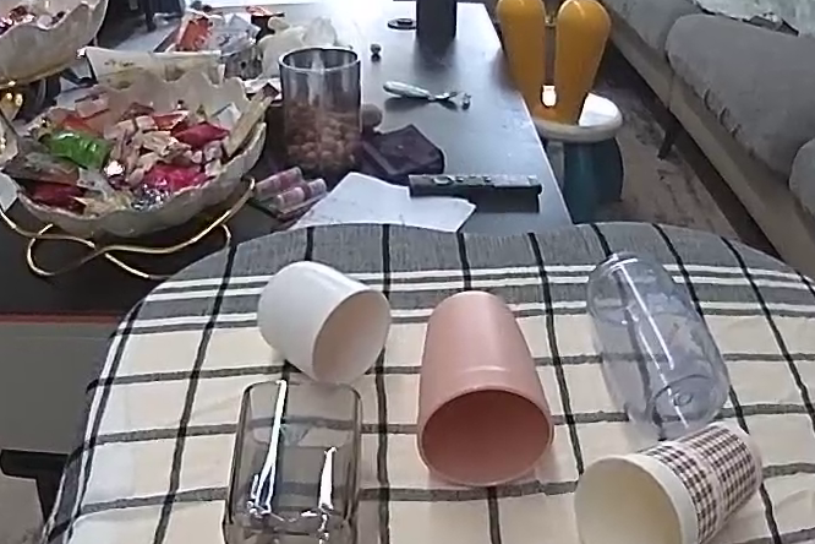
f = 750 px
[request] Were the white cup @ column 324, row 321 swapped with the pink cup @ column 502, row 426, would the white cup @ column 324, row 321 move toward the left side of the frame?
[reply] no
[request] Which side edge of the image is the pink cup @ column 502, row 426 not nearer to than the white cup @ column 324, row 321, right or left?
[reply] left
